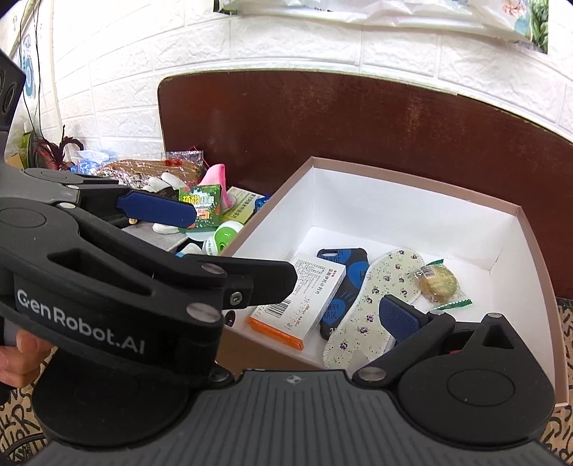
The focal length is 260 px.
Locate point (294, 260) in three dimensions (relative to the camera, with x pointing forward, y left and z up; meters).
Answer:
(0.337, -0.001, -0.035)

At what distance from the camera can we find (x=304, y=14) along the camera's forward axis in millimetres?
268

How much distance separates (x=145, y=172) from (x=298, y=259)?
29.3cm

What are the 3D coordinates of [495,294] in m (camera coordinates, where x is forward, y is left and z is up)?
(0.284, -0.276, -0.085)

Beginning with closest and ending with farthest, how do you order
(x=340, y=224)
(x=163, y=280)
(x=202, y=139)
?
(x=163, y=280) < (x=340, y=224) < (x=202, y=139)

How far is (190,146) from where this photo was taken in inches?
18.14

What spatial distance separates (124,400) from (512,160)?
0.391 meters

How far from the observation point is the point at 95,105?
0.528m

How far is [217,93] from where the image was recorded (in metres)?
0.378

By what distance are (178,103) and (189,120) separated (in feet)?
0.139

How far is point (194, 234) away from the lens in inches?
13.77

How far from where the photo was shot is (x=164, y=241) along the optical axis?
33.6cm

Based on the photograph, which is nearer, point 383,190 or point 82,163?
point 383,190

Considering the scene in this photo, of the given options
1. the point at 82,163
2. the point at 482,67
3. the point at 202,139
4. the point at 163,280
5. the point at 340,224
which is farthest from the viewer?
the point at 82,163

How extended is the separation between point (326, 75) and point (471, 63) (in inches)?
7.72

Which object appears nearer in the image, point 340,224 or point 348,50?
point 348,50

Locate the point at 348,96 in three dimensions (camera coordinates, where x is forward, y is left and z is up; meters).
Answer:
(0.304, -0.069, 0.172)

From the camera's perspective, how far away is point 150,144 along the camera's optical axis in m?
0.525

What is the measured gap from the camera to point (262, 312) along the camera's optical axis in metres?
0.282

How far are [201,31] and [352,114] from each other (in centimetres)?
29.6

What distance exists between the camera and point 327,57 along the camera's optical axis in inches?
12.08

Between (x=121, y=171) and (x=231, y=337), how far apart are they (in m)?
0.367

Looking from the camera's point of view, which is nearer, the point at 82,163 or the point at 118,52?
the point at 118,52
